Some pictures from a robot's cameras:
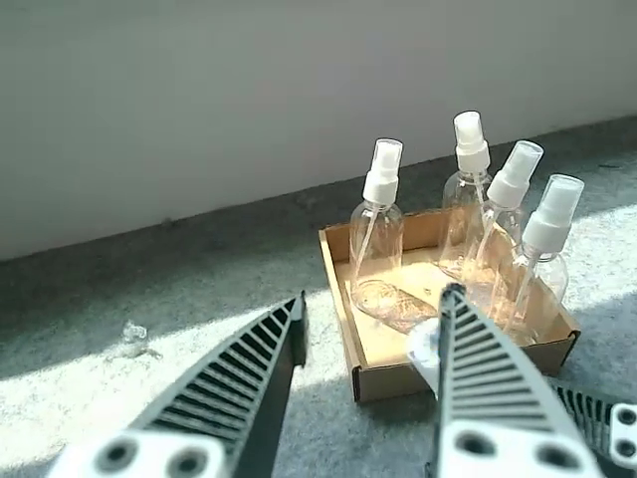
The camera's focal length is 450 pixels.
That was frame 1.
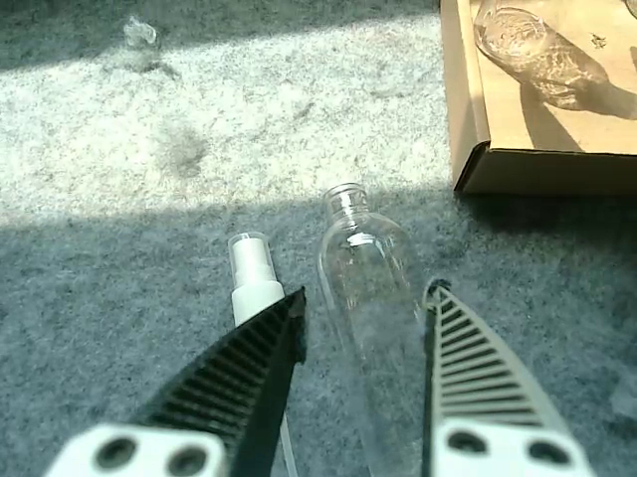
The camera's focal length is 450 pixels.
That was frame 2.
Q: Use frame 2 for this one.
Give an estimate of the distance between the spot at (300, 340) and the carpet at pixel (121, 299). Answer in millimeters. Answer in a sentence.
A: Measured in 3D, the distance from the spot at (300, 340) to the carpet at pixel (121, 299) is 116 millimetres.
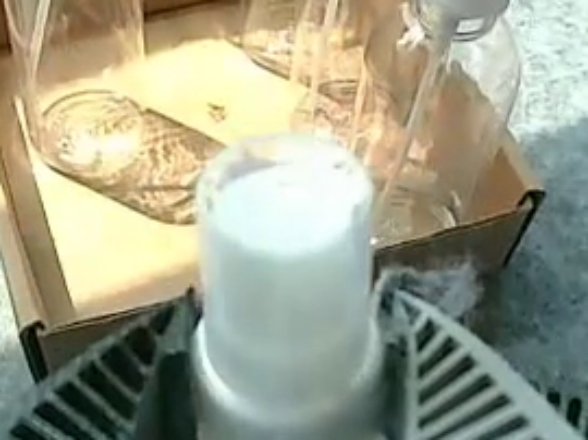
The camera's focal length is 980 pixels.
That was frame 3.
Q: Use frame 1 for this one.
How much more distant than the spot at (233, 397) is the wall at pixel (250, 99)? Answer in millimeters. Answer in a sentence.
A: The difference in camera distance, the wall at pixel (250, 99) minus the spot at (233, 397), is 359 millimetres.
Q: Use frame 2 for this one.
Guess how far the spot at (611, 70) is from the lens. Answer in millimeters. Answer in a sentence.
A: Along the camera's viewing axis, the spot at (611, 70) is 232 millimetres out.
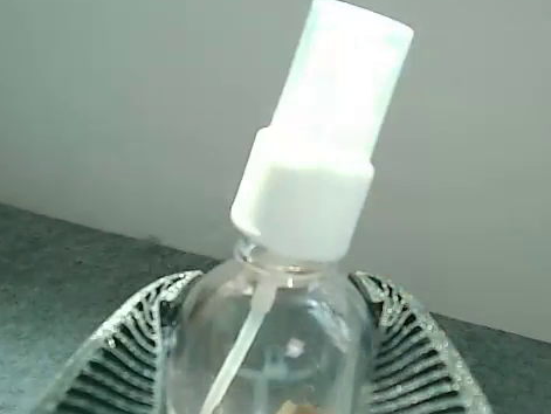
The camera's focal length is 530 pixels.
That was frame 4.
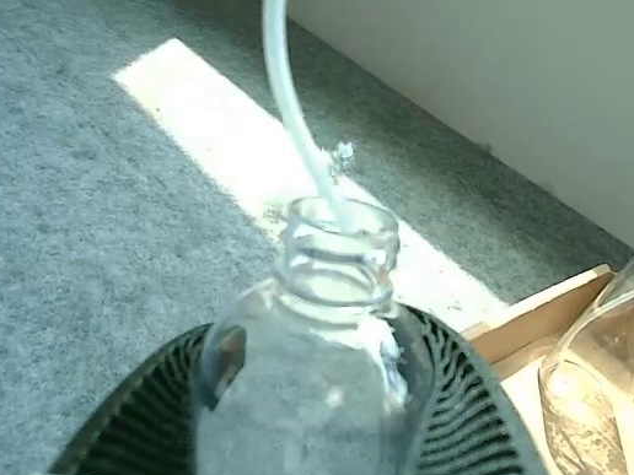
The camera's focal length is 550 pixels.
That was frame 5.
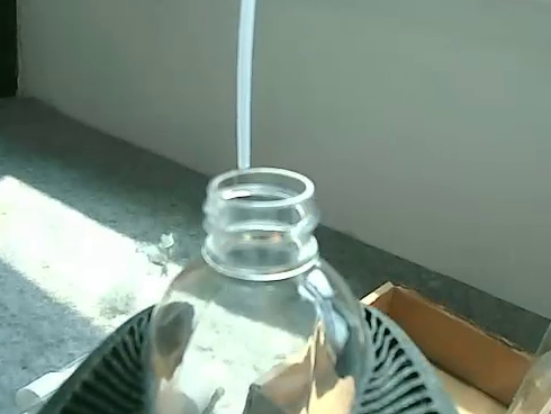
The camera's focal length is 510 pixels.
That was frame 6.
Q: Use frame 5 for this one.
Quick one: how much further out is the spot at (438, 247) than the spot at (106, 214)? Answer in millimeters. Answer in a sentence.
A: The depth gap between the spot at (106, 214) and the farther spot at (438, 247) is 62 millimetres.
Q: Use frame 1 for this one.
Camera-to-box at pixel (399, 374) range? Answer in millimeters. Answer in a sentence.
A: The camera sees the box at pixel (399, 374) at a depth of 296 millimetres.
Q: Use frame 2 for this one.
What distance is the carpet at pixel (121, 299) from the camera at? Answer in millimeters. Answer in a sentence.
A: The scene depth at the carpet at pixel (121, 299) is 205 millimetres.
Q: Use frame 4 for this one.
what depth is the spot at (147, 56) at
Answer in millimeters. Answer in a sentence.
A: Looking through the camera, the spot at (147, 56) is about 318 millimetres away.
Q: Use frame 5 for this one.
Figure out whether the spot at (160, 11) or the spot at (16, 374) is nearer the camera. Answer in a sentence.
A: Of the two, the spot at (16, 374) and the spot at (160, 11), the one nearest the camera is the spot at (16, 374).
